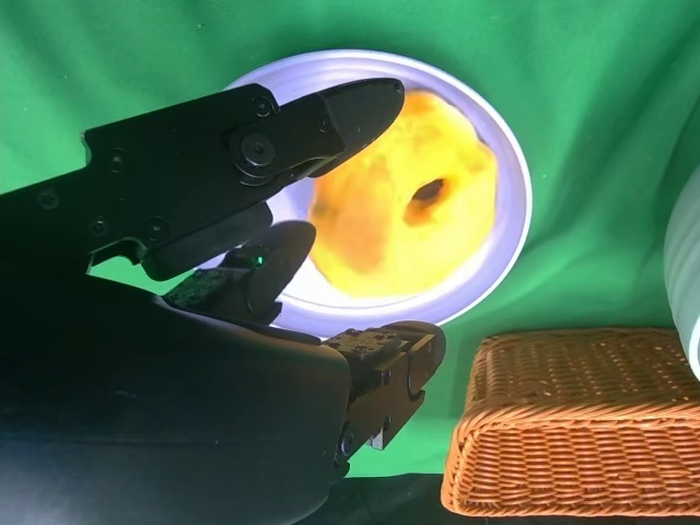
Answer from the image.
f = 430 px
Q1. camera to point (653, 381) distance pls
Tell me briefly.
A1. Point (653, 381) has a depth from the camera of 271 mm.

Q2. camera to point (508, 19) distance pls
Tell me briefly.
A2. Point (508, 19) has a depth from the camera of 188 mm.

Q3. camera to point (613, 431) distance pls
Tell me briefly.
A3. Point (613, 431) has a depth from the camera of 380 mm.

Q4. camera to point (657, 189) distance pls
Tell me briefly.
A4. Point (657, 189) has a depth from the camera of 237 mm.

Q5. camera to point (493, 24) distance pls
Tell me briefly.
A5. Point (493, 24) has a depth from the camera of 190 mm.

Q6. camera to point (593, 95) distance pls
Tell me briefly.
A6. Point (593, 95) has a depth from the camera of 208 mm.

